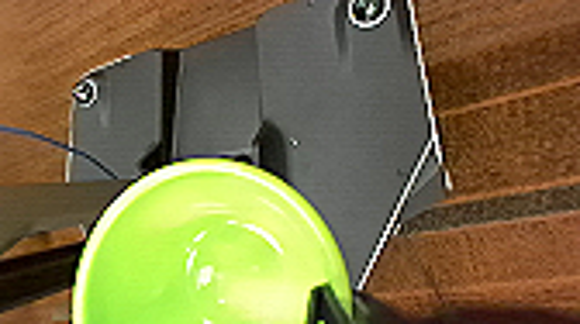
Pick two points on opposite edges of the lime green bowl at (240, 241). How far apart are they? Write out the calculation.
Physical size ≈ 10.4 cm
Edges: (88, 241), (333, 241)
Size in pixels = 333 - 88 = 245 px
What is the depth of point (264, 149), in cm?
43.3
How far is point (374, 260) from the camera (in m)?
0.379
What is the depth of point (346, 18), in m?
0.442
